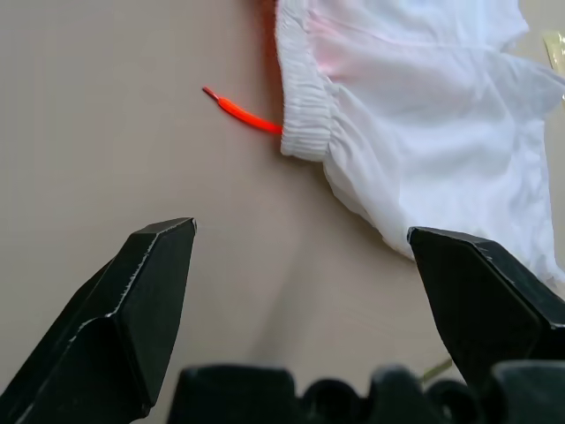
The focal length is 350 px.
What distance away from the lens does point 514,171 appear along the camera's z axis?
0.321 metres

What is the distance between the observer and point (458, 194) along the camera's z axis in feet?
0.867

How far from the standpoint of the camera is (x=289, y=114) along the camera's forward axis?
0.583 feet

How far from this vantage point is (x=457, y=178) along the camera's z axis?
26.9 centimetres

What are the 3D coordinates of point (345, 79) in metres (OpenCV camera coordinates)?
(0.042, -0.081, 0.217)

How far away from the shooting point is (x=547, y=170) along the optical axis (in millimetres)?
377

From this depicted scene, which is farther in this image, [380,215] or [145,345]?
[380,215]

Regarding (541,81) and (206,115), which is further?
(541,81)

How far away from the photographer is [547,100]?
1.279 feet

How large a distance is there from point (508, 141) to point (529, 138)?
0.186 ft

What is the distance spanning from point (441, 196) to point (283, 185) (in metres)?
0.130

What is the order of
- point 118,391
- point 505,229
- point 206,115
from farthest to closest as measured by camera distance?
point 505,229, point 206,115, point 118,391

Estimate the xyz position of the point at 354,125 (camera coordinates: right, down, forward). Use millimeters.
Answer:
(42, -46, 190)

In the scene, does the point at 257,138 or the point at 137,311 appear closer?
the point at 137,311

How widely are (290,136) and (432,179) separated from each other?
0.127 metres

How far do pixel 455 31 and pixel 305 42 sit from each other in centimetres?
18.6

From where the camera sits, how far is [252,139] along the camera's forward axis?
18.7cm

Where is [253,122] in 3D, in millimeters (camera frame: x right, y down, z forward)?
(-13, -47, 187)

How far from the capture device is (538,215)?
13.75 inches

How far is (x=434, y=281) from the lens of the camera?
0.087 meters

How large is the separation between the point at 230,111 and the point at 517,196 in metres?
0.282

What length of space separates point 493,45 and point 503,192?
0.503 feet

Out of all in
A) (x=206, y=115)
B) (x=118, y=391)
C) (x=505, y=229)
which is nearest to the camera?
(x=118, y=391)
